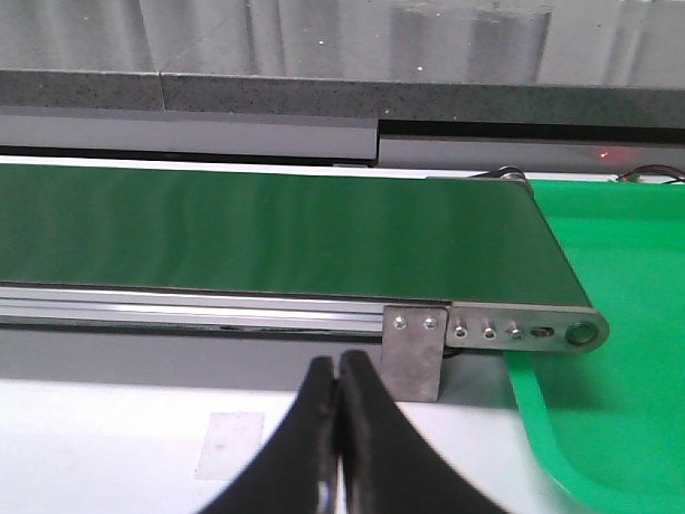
Point (117, 466) vs point (289, 81), which is nearer the lens? Return JSON.
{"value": "point (117, 466)"}
From this vantage point, how far off is point (471, 409)? Measure in cm. Return JSON.
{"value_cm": 32.2}
Say which is more distant from the camera: point (338, 235) or point (107, 441). Return JSON.
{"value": "point (338, 235)"}
If I'm looking through this camera, how far away is point (28, 239)? Measure in cm. Return JSON.
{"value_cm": 33.3}
Point (107, 441) from point (173, 98), distance? Measure in cm. Return JSON.
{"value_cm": 37.0}
What's the straight distance from point (289, 81) over to point (117, 466)? Measure in cm. Return JSON.
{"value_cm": 38.7}
Estimate how far point (471, 409) lies from point (338, 235) in the physical scene. Measure in cm. Return JSON.
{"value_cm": 13.0}
What's the distance from my viewpoint to point (173, 98)? Measure in cm. Return JSON.
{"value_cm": 55.7}
